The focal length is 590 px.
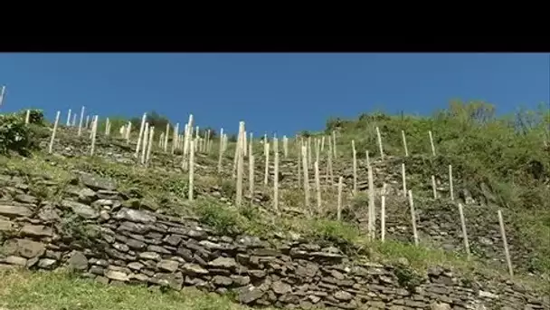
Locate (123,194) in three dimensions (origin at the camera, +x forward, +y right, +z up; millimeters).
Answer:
(11695, -3012, -782)

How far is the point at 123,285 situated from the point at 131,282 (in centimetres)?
20

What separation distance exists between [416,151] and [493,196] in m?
4.34

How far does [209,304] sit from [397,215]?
339 inches

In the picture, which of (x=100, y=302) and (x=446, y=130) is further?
(x=446, y=130)

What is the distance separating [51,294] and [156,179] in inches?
203

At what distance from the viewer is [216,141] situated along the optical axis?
3055cm

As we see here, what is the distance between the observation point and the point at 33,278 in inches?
370

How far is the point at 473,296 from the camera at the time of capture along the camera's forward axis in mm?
12977

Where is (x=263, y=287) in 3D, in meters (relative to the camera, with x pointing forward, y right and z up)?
(11.33, -0.22, -2.55)

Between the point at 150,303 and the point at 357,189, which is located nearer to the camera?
the point at 150,303

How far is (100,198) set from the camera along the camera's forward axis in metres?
11.4

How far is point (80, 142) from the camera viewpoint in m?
18.3

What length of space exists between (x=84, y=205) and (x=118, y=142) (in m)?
8.48

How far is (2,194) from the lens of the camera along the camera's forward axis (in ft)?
35.0

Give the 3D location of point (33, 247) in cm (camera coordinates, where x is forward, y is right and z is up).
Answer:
(998, -409, -157)

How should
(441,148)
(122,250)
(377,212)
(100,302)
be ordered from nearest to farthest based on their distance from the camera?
(100,302) < (122,250) < (377,212) < (441,148)

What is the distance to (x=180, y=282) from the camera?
1081 cm

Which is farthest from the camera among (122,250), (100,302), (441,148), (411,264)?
(441,148)

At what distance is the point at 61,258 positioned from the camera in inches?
399

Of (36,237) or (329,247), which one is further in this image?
(329,247)

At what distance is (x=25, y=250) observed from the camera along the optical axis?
991 centimetres

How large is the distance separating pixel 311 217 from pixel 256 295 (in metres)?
3.87
